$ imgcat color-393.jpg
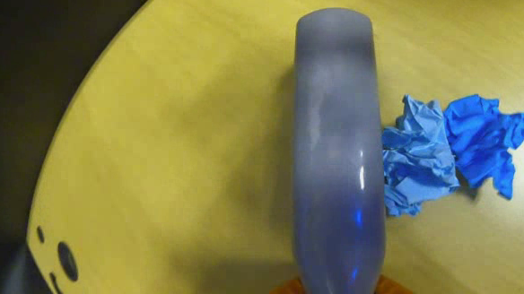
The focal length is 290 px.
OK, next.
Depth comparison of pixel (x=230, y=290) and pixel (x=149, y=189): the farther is pixel (x=149, y=189).
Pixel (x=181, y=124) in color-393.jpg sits 0.198 m from the camera.
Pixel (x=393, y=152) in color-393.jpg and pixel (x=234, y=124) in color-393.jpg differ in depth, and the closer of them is pixel (x=393, y=152) in color-393.jpg.
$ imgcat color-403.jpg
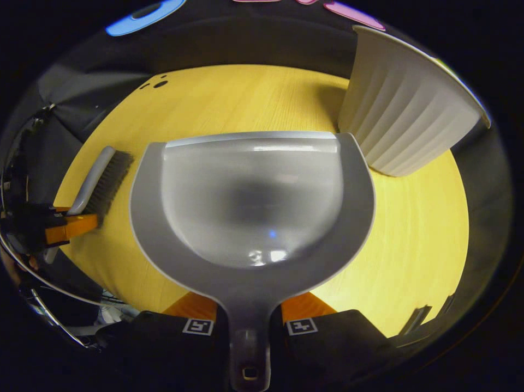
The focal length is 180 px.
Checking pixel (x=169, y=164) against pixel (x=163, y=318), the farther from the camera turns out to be pixel (x=169, y=164).
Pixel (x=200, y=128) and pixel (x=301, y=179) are 0.242 m apart.
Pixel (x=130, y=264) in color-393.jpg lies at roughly 0.203 m from the camera.
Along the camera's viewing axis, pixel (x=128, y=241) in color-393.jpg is 0.206 m out.
